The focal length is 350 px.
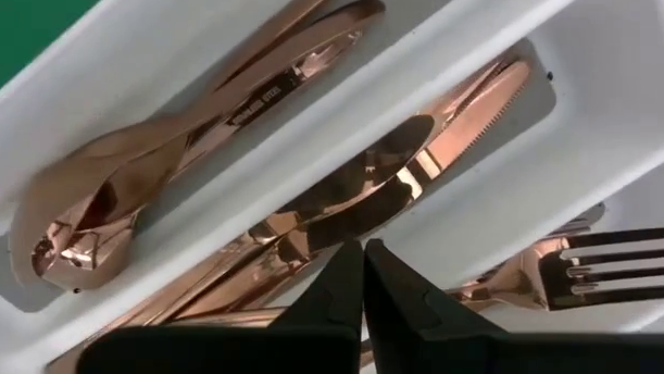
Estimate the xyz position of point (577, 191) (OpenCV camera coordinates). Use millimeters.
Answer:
(80, 2, 115)

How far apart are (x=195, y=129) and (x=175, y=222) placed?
3.8cm

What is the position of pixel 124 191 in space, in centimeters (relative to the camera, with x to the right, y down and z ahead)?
(-7.4, 0.2, 12.3)

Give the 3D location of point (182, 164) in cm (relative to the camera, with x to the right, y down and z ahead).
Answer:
(-5.6, -0.8, 12.9)

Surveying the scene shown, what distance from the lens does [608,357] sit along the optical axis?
1.36 inches

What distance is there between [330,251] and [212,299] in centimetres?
5.2

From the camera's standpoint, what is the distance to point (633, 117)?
4.51 inches

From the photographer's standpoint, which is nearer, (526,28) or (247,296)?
(526,28)

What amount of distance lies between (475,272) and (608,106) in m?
0.073

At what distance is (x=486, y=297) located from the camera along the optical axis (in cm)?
14.5

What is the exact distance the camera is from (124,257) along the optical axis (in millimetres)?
132

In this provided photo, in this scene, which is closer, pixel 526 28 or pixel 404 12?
pixel 526 28

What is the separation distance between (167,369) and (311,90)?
107 mm

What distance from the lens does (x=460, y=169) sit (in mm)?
143

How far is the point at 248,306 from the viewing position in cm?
14.7

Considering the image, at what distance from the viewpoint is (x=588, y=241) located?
0.134m

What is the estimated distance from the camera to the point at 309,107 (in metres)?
0.130

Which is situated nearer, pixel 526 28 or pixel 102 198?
pixel 526 28

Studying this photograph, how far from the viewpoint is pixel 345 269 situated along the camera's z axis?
82 mm

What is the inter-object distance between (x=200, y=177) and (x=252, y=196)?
0.031 m

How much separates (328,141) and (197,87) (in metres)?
0.053

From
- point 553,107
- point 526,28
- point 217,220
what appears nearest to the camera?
point 526,28

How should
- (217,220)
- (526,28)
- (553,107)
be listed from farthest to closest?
(553,107) > (217,220) > (526,28)
